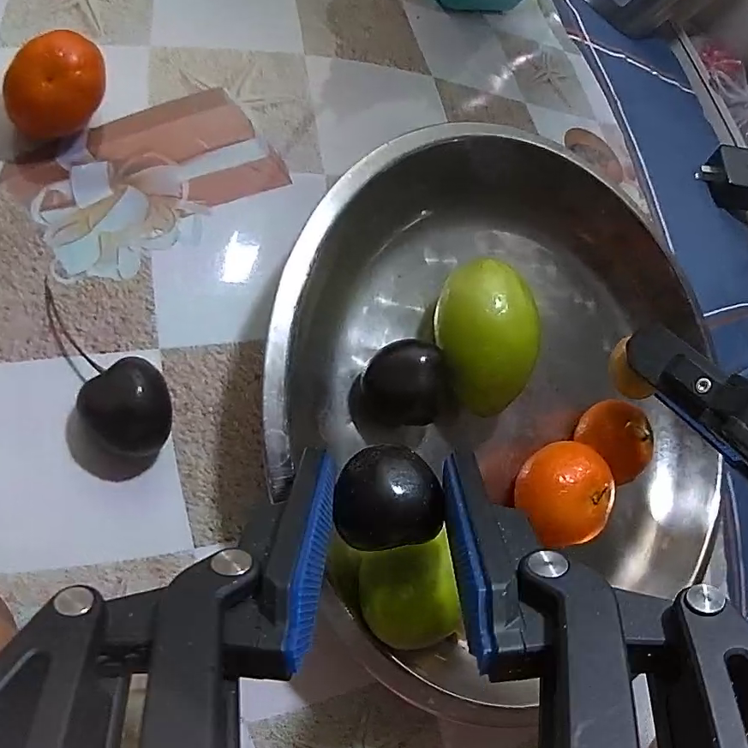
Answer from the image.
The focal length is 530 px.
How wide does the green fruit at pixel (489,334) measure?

3.7 cm

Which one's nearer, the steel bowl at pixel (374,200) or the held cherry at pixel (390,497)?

The held cherry is nearer the lens.

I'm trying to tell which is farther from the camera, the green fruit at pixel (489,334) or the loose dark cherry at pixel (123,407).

The green fruit, by depth.

